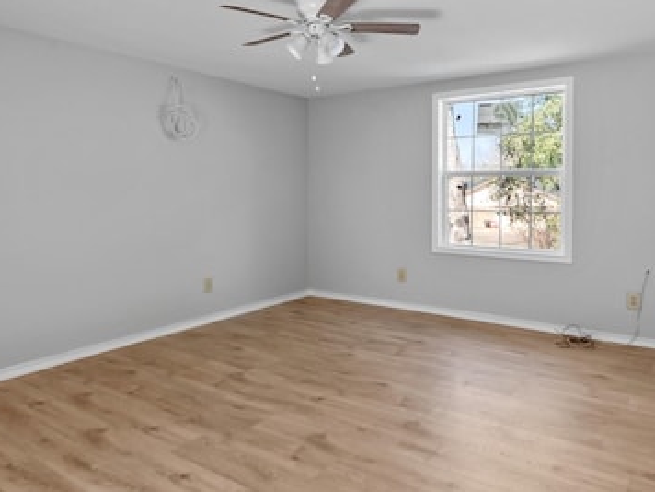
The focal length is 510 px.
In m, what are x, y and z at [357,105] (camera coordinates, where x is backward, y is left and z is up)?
(-5.26, -0.32, 1.49)

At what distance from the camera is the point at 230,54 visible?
3.81 meters

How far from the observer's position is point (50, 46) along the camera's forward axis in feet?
11.4

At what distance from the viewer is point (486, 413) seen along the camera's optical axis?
279 centimetres

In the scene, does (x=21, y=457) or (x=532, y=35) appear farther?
(x=532, y=35)

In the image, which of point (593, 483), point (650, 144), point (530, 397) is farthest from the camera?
point (650, 144)

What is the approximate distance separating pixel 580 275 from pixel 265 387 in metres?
2.72

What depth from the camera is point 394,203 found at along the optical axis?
5.13 m

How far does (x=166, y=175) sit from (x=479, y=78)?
2895 millimetres

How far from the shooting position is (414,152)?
16.2 ft

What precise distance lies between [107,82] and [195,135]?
87cm

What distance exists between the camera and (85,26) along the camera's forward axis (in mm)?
3211

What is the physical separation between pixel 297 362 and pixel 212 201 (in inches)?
72.4

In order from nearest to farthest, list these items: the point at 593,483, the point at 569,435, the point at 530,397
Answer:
the point at 593,483, the point at 569,435, the point at 530,397

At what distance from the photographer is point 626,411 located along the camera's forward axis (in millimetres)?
2788

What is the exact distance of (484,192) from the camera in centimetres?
469

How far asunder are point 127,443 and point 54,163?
2085 millimetres

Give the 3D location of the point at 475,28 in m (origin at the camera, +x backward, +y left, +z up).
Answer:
(-3.17, -0.95, 1.40)

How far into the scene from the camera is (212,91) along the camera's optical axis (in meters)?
4.58

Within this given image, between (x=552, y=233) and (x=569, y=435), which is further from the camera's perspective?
(x=552, y=233)

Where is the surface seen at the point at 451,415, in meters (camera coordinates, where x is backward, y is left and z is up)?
(-2.77, -0.67, -0.89)

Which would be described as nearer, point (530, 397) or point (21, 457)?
point (21, 457)

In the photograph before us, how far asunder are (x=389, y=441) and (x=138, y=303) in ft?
8.27
